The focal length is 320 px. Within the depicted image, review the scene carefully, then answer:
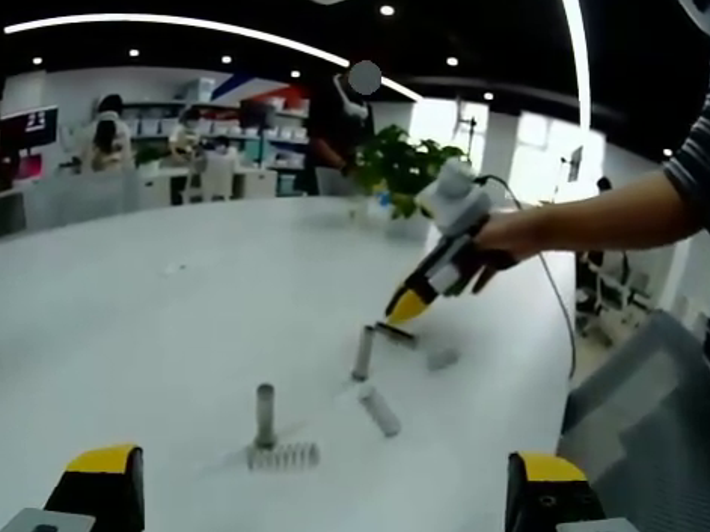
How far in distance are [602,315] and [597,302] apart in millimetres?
601

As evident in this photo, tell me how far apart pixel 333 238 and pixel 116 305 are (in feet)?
1.786

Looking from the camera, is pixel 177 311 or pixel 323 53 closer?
pixel 177 311

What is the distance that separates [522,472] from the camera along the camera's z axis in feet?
0.255

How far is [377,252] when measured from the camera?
746 mm

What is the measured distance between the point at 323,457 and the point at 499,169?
17.169ft

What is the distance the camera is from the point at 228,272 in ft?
1.674

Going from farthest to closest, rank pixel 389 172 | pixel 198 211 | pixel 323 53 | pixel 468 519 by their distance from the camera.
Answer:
pixel 323 53, pixel 198 211, pixel 389 172, pixel 468 519

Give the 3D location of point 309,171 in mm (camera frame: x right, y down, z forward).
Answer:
(-226, -494, 1590)

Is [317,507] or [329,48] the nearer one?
[317,507]

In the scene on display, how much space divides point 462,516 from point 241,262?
1.709 feet

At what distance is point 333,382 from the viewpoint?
0.293m

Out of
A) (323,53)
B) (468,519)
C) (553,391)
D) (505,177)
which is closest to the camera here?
(468,519)

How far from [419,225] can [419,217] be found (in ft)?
0.072

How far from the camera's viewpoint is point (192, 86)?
411.6 centimetres

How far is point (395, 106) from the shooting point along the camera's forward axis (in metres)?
5.418

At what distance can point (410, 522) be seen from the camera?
0.524 ft

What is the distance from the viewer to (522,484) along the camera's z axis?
7.1 centimetres

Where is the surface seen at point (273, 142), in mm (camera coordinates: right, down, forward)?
(-1293, -2067, 4879)

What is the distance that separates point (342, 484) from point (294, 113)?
19.188ft

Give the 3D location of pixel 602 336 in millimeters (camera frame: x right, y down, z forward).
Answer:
(2446, 587, 2388)

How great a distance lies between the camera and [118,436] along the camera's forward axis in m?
0.171

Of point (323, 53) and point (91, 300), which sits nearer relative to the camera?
point (91, 300)
